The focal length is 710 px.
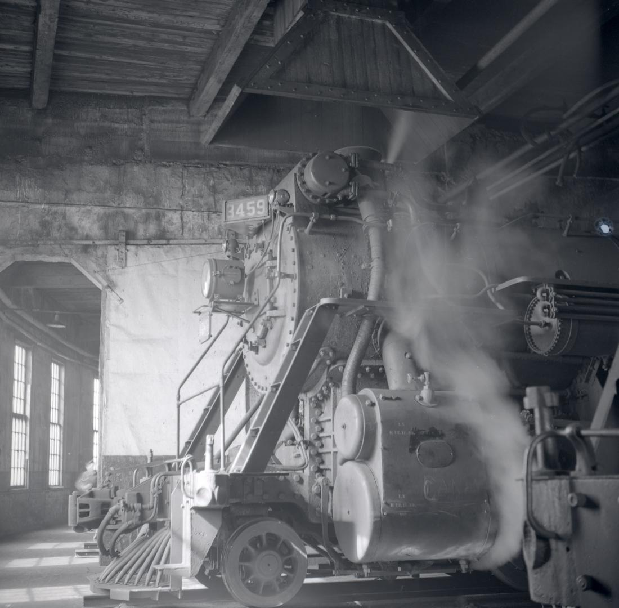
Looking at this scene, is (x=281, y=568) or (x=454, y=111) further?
(x=454, y=111)

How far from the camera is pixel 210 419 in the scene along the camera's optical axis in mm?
6812

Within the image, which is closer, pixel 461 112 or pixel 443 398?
pixel 443 398

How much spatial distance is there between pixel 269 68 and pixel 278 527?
11.8ft

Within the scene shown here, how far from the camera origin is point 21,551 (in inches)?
416

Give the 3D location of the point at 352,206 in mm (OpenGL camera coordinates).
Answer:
(336, 758, -5547)

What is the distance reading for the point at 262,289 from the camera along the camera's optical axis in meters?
5.78

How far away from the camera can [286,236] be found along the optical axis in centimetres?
545

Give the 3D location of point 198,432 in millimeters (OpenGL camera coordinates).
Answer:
(-1057, -1229, -6789)

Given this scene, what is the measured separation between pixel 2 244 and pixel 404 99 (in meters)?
5.50

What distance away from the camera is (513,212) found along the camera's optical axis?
566 cm

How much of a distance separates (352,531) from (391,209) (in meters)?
2.38

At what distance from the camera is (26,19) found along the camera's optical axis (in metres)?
7.56

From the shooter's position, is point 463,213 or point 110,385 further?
point 110,385

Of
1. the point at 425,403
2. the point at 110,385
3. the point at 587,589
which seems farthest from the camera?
the point at 110,385

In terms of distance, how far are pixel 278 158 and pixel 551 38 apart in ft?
12.1

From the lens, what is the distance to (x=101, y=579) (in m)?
5.20

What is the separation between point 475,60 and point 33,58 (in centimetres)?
538

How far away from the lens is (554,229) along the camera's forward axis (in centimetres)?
554

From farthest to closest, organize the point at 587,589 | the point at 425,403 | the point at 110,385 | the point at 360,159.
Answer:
the point at 110,385
the point at 360,159
the point at 425,403
the point at 587,589

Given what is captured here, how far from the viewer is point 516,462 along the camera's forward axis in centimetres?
457

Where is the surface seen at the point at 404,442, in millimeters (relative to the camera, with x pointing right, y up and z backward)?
(579, -843, -4336)

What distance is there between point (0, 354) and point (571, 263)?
12.4 meters
